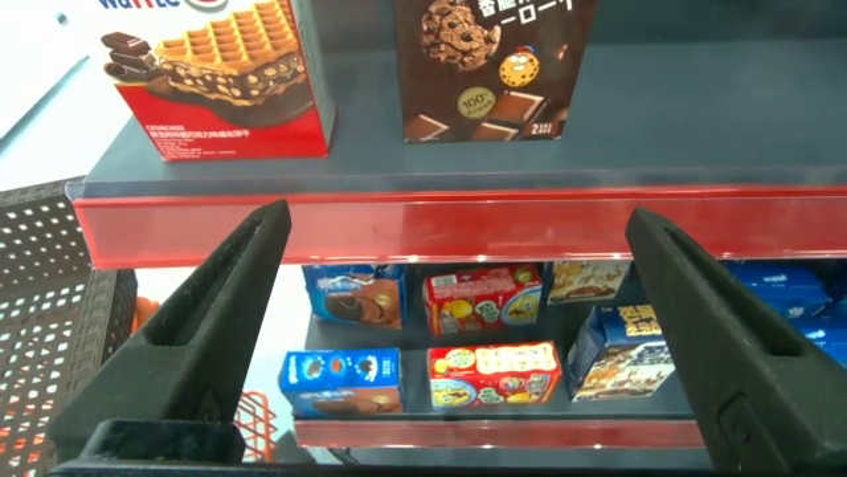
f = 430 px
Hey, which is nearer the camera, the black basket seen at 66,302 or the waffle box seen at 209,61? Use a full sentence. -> Looking at the black basket seen at 66,302 and the waffle box seen at 209,61, the camera sits closer to the waffle box.
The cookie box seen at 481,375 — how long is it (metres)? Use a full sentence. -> A ruler laid along the cookie box seen at 481,375 would read about 0.148 metres.
